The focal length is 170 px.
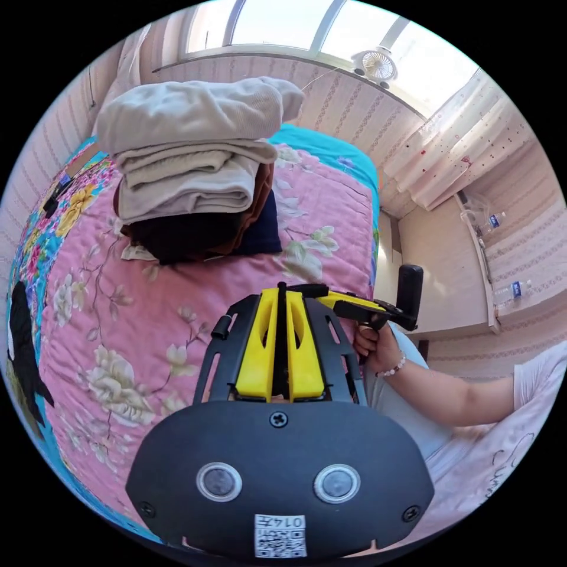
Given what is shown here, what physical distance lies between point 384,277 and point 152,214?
63.29 inches

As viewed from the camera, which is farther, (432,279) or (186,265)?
(432,279)

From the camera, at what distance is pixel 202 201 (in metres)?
0.202

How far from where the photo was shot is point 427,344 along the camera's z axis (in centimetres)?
102.9

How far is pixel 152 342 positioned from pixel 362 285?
490mm

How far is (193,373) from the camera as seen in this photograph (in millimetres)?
250

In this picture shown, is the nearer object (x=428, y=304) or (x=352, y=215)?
(x=352, y=215)

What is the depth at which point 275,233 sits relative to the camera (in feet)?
1.133

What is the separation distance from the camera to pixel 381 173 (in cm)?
116.4

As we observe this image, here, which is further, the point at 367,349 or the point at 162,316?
the point at 367,349

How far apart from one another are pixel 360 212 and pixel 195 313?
52.2cm

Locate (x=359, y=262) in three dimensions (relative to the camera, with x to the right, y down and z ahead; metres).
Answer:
(0.193, -0.071, 0.408)

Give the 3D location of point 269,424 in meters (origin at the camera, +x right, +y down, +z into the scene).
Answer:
(-0.006, 0.045, 0.045)

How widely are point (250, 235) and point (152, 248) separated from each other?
0.694ft

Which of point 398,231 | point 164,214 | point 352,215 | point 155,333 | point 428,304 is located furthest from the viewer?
point 398,231

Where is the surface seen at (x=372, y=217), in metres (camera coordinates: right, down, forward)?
(0.290, -0.242, 0.482)

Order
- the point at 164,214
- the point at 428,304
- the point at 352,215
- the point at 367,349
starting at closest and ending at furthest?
the point at 164,214 → the point at 367,349 → the point at 352,215 → the point at 428,304

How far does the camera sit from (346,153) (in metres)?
0.550

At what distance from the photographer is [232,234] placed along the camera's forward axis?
25.5 cm

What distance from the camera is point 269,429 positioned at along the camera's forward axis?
44 mm

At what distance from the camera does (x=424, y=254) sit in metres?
1.195

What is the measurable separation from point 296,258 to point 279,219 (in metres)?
0.108

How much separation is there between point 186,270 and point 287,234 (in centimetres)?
23.6
